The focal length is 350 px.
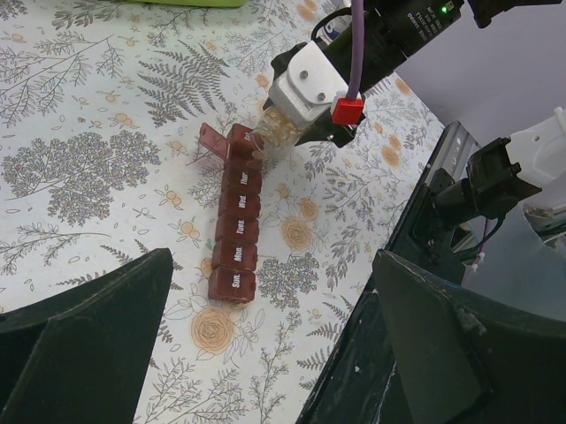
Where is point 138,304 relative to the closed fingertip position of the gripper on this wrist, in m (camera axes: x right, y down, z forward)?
(-0.044, 0.011, -0.035)

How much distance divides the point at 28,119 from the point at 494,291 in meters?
0.665

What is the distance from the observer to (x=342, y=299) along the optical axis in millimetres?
396

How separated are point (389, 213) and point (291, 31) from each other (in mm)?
339

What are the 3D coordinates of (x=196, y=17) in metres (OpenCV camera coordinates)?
(-0.108, -0.269, 0.467)

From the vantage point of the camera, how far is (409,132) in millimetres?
631

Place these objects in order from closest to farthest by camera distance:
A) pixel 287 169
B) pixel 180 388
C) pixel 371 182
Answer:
pixel 180 388, pixel 287 169, pixel 371 182

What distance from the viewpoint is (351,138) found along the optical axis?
1.023 feet

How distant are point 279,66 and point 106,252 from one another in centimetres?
21.6

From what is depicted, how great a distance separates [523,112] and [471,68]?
0.444 feet

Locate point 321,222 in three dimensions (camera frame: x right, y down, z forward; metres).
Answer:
(0.056, 0.009, 0.429)

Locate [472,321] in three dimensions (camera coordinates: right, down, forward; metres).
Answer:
(0.043, 0.024, 0.076)

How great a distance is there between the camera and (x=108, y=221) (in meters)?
0.302

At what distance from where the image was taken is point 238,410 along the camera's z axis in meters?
0.291

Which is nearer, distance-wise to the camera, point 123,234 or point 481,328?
point 481,328

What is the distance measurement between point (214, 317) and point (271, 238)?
10.8 centimetres

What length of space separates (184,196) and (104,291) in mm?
260

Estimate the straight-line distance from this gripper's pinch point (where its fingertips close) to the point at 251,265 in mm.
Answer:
183

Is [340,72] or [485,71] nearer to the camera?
[340,72]

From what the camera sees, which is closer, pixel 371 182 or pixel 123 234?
pixel 123 234

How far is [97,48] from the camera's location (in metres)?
0.368

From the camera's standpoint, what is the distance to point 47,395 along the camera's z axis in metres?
0.070

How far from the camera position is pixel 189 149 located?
37.5 centimetres

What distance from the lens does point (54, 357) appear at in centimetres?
7.1

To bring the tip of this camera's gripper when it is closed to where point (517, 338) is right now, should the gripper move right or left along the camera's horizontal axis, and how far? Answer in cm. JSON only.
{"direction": "right", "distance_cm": 4.5}

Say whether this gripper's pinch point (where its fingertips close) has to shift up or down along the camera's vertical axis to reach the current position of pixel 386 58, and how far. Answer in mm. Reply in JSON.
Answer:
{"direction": "up", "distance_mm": 152}

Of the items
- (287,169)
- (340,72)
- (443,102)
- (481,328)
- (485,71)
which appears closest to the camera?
(481,328)
